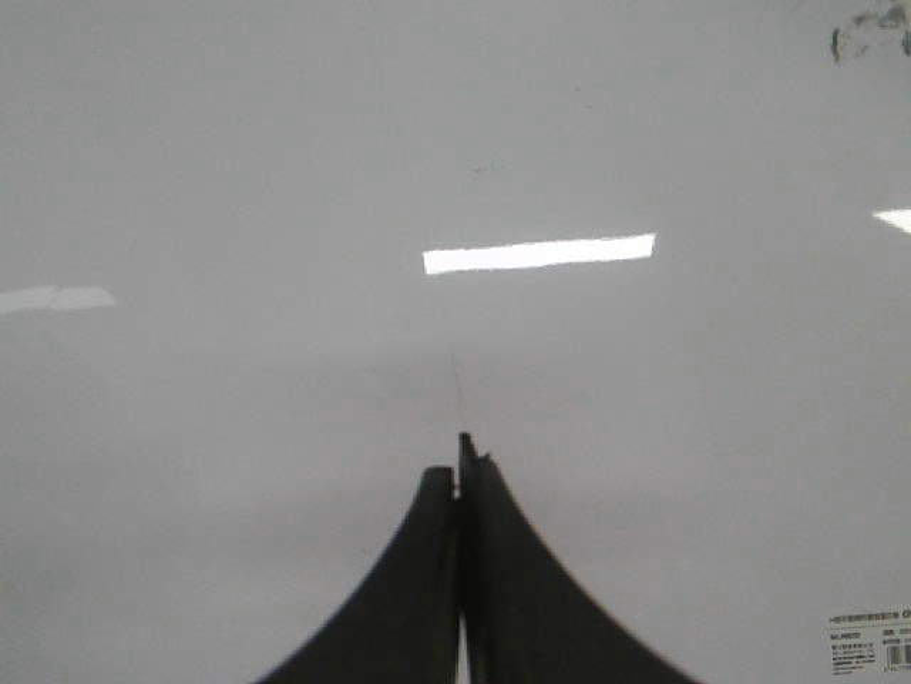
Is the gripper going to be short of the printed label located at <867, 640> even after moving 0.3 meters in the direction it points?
no
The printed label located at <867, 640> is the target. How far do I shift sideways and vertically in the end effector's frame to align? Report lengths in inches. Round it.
7 right, 6 down
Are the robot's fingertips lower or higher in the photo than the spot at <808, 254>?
lower
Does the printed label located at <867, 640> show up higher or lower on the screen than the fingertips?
lower
